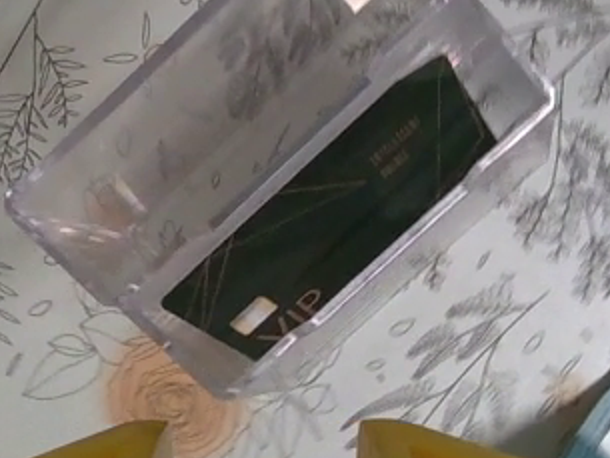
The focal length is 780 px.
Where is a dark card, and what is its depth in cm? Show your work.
Pixel: (401, 157)
Endpoints: (208, 333), (467, 95)
Apparent size = sqrt((467 - 208)^2 + (333 - 95)^2) = 352 px
Real size ≈ 8.1 cm
Depth = focal length * real size / apparent size = 780 * 8.1 / 352 = 17.9 cm
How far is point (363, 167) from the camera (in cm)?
17.6
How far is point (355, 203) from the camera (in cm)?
17.9
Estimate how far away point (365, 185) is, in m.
0.178
